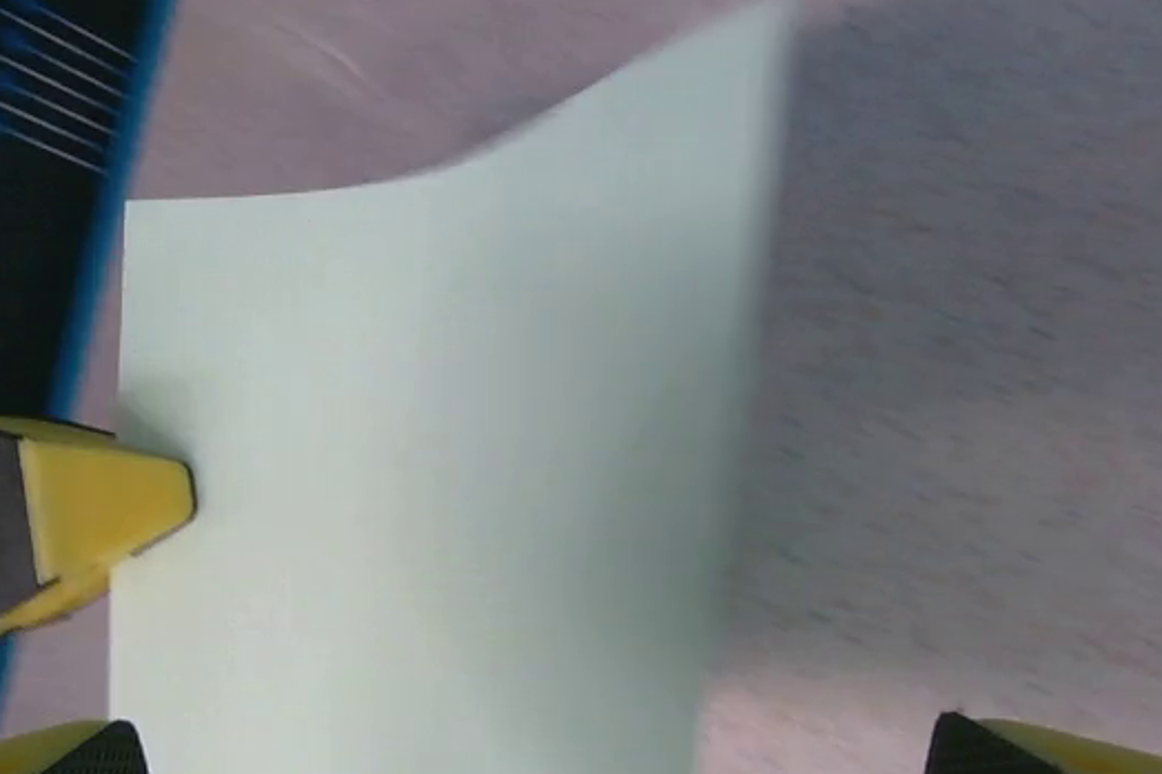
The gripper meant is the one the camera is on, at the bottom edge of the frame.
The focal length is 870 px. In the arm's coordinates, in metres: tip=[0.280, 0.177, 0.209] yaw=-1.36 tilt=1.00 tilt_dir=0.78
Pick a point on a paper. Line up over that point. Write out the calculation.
Paper: pixel (457, 566)
Going straight down, the gripper lands at: (1001, 741)
Error right in the image ≈ -0.074 m
Error up in the image ≈ 0.039 m
Image right, in the arm's axes = (cos(yaw), sin(yaw)) = (cos(-1.36), sin(-1.36)) = (0.209, -0.978)
Image up, in the arm's axes = (-sin(yaw), cos(yaw)) = (0.978, 0.209)
Move = error right × image right + error up × image up = -0.074 × (0.209, -0.978) + 0.039 × (0.978, 0.209) = (0.023, 0.081) m
Target = tip + move = (0.280, 0.177) + (0.023, 0.081) = (0.303, 0.258) m
Length of the move = √(0.023² + 0.081²) = 0.084 m
Already lined up (within 0.02 m)? 0.084 ≥ 0.02, so no
